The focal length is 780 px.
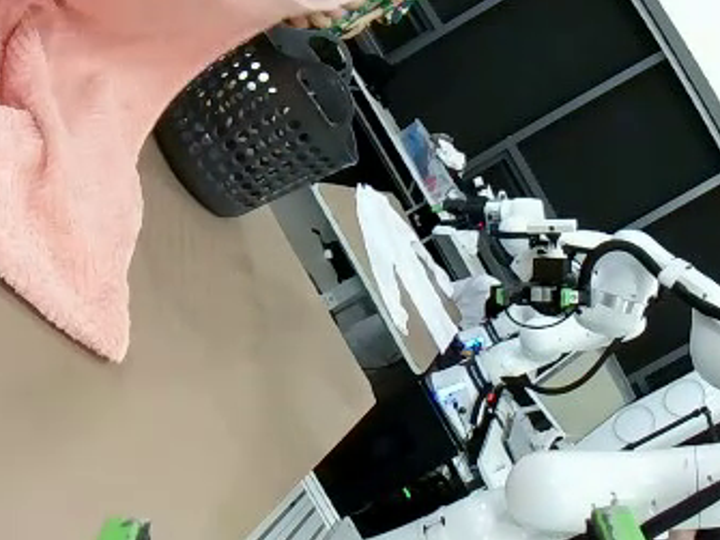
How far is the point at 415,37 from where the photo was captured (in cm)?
490.1

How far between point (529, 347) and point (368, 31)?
10.645 feet

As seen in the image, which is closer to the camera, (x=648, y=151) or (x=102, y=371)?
(x=102, y=371)

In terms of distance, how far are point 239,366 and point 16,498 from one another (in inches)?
16.41

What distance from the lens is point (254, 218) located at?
45.84 inches

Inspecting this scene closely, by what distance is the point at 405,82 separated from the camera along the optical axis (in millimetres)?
4975

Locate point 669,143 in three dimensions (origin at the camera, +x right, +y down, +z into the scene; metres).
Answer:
(1.941, -0.816, 4.610)

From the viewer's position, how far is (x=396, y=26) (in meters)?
4.93

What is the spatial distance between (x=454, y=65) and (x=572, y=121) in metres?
0.83

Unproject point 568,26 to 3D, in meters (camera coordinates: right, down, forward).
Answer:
(1.310, -1.550, 4.666)

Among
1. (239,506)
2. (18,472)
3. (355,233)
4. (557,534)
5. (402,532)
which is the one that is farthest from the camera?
(355,233)

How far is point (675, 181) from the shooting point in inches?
182.07

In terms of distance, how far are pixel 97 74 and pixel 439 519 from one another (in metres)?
0.73

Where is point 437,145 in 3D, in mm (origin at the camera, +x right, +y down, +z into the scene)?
(442, -719, 4431)

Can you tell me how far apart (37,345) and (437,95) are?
4.59m

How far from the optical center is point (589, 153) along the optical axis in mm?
4739

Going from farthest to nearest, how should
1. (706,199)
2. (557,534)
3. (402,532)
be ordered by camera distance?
(706,199)
(402,532)
(557,534)

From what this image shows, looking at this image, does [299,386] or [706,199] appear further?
[706,199]

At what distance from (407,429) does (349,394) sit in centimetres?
107.0

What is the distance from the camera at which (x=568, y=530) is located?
3.122ft

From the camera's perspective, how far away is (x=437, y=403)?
6.821 ft

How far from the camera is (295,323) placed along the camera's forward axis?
109.0 centimetres
